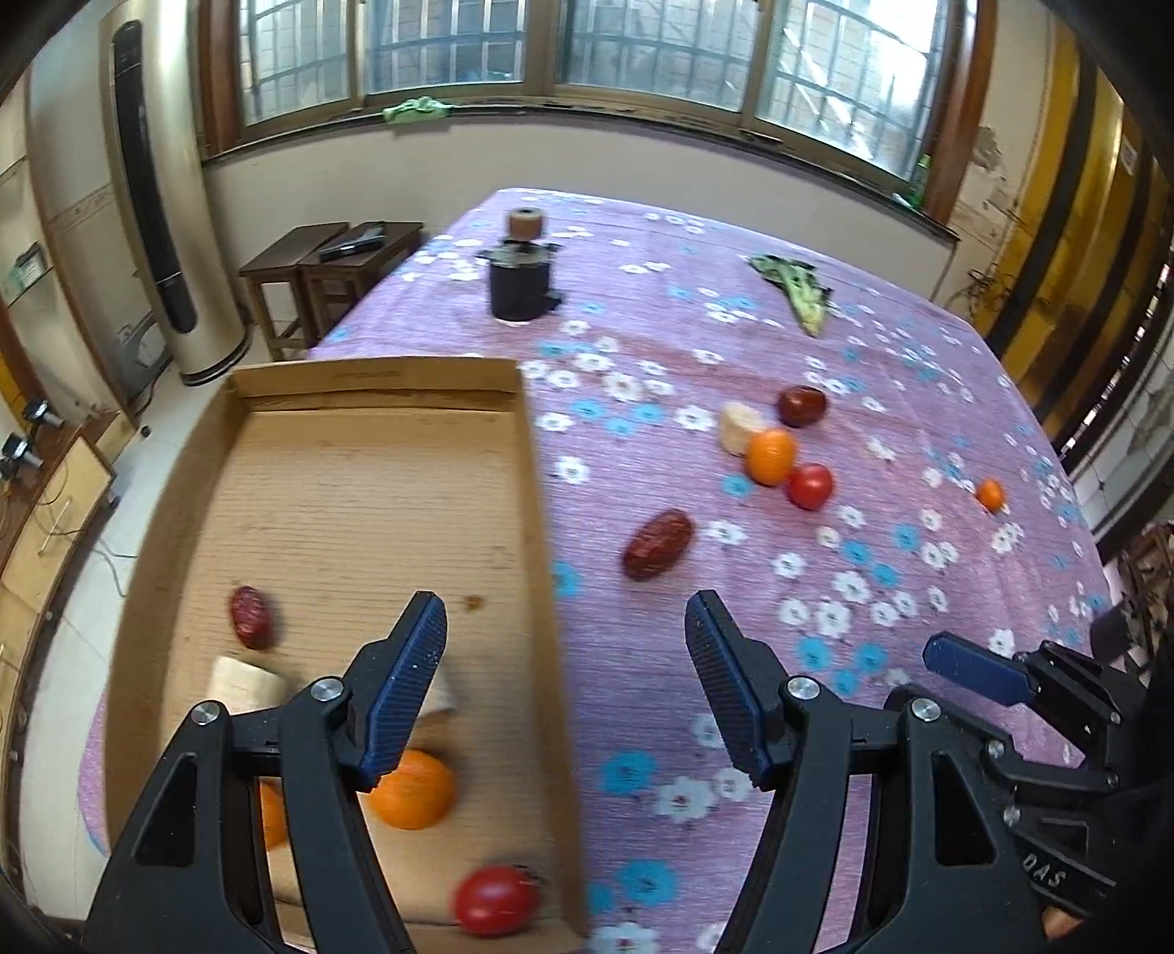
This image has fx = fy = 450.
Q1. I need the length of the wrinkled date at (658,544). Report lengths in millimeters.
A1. About 44 mm.

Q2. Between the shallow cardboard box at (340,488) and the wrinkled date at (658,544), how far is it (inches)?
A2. About 7.0 in.

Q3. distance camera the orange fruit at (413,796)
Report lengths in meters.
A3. About 0.128 m.

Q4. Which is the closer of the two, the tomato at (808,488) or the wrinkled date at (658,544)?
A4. The wrinkled date.

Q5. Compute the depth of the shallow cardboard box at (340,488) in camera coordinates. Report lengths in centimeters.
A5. About 23.6 cm.

